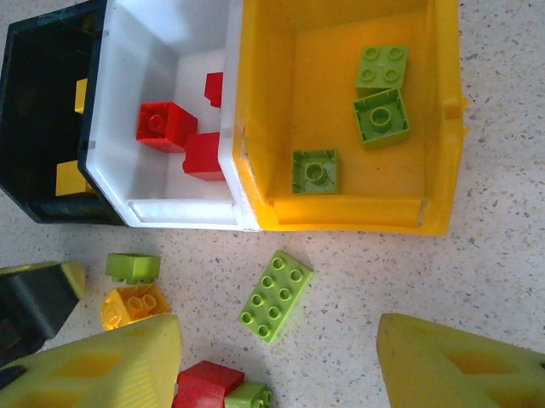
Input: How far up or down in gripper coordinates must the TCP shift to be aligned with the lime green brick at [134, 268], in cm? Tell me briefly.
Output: Move the gripper 9 centimetres down.
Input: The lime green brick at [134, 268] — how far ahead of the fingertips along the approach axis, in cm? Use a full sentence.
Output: Ignoring sideways offset, the lime green brick at [134, 268] is ahead of the fingertips along the tool axis by 15 centimetres.
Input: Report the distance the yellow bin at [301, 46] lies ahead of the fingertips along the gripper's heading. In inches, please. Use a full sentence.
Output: In the gripper's forward direction, the gap from the tips to the yellow bin at [301, 46] measures 9 inches.
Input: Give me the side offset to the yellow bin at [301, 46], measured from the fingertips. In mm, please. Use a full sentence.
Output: The arm's lateral step to align the jaws with the yellow bin at [301, 46] is 21 millimetres to the right.
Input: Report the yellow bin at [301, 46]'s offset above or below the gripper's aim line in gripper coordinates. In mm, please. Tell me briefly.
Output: Move 71 millimetres up.
